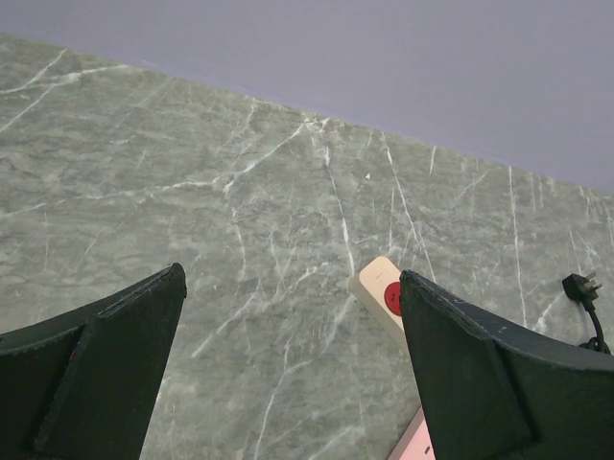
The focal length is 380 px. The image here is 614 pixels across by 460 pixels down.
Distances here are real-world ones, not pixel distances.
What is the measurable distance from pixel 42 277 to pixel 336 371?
27.4 cm

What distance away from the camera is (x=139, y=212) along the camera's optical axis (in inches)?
14.64

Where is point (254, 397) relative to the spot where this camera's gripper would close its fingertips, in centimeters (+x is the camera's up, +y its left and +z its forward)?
(-12.6, 3.8, 17.6)

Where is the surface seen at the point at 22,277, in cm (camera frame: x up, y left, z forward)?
(-3.8, 23.7, 31.0)

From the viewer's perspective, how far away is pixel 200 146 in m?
0.43

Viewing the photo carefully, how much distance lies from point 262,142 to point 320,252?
16.0 centimetres

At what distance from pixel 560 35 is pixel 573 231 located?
30.9cm

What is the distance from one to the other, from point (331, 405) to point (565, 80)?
0.50 meters

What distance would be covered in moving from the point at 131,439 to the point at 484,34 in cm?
51.1

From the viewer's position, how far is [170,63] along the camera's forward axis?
0.47 meters

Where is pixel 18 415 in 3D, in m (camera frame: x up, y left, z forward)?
(-0.032, 0.050, 0.065)

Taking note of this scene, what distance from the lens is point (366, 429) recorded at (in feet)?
1.12

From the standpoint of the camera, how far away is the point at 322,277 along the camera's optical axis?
405 millimetres

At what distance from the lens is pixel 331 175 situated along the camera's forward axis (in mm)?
480

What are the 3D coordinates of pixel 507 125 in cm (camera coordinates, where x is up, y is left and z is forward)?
(16.0, -30.1, 55.5)

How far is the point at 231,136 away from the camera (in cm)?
45.7

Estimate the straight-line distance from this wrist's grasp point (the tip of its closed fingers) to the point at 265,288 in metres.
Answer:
0.23

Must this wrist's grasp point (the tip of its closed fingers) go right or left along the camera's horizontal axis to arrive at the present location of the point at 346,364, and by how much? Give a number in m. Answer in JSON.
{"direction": "right", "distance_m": 0.046}

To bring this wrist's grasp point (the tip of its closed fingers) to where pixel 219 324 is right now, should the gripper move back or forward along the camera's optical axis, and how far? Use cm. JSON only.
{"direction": "forward", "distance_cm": 19.6}

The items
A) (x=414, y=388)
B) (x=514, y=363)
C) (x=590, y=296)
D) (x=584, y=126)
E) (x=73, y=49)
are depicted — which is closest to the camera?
(x=514, y=363)

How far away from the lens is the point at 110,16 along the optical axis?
0.42m

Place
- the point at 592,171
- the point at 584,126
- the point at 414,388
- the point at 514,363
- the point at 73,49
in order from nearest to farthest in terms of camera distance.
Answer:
the point at 514,363, the point at 414,388, the point at 73,49, the point at 584,126, the point at 592,171

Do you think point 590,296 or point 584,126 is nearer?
point 590,296

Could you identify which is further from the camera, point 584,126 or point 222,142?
point 584,126

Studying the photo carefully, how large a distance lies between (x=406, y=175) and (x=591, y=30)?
263mm

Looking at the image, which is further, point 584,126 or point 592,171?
point 592,171

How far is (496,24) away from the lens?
1.392 ft
